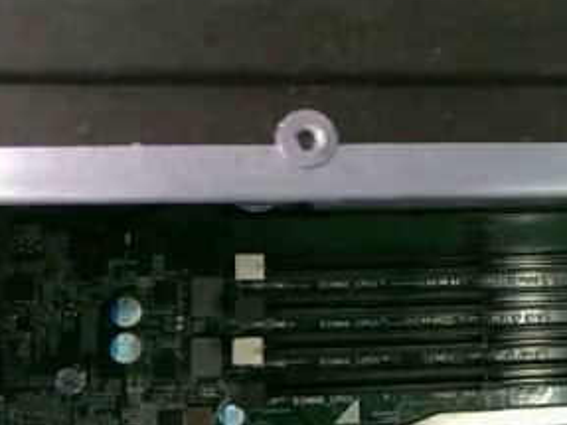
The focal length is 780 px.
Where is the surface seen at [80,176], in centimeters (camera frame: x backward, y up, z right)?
(-6.4, 0.3, -1.6)

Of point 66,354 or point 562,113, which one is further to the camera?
point 66,354

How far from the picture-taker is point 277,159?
0.215ft

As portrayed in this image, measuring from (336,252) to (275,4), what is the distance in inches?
5.97

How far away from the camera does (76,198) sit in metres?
0.06

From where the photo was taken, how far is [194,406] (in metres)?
0.21

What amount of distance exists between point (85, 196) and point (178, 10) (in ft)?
0.06

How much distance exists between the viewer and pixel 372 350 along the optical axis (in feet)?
0.69

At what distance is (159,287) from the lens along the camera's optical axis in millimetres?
210

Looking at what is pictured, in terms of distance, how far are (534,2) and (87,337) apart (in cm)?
16.7

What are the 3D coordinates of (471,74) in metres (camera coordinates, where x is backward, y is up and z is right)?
(-0.066, 0.012, 0.016)

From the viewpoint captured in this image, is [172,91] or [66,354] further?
[66,354]

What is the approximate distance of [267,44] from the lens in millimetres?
65

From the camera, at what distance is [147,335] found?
0.21 m

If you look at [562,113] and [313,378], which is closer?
[562,113]

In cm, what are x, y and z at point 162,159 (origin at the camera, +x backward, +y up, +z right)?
(-6.5, 0.4, -1.0)

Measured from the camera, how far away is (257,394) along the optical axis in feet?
0.62

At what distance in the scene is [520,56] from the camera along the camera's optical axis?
0.217 feet

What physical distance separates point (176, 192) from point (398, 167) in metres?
0.02
